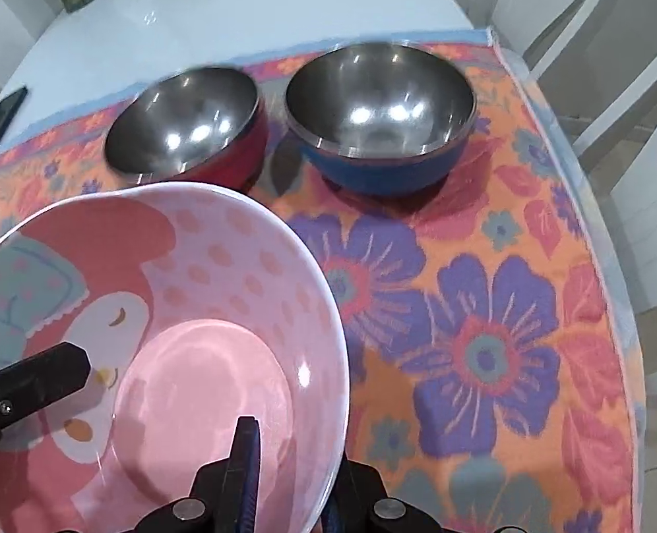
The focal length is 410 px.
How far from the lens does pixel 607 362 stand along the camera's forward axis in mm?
197

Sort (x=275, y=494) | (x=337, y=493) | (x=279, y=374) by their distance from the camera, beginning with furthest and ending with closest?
(x=279, y=374) > (x=275, y=494) > (x=337, y=493)

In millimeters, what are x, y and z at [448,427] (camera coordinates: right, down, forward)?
(66, 82, 197)

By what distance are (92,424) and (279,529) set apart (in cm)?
10.1

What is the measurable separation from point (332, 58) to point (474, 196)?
0.134 m

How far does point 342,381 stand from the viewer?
0.290 ft

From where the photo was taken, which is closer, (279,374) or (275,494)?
(275,494)

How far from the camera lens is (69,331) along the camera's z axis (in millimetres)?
140

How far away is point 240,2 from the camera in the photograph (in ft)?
1.557

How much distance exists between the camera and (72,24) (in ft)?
2.032

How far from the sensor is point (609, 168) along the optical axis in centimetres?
49.9

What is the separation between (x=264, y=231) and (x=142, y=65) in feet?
1.483

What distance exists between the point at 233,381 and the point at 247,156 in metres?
0.154

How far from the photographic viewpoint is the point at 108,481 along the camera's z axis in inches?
5.29

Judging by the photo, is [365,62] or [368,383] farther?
[365,62]

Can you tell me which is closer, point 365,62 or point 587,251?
point 587,251

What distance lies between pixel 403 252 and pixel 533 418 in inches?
4.89

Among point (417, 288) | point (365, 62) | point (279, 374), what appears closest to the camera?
point (279, 374)

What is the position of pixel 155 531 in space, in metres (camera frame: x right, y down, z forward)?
(-0.032, 0.049, 0.060)

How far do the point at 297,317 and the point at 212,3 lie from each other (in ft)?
1.872

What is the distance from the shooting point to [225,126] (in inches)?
11.10

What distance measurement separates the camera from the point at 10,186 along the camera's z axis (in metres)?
0.361

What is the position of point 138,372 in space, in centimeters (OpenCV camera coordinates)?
(-8.2, 4.5, 15.9)
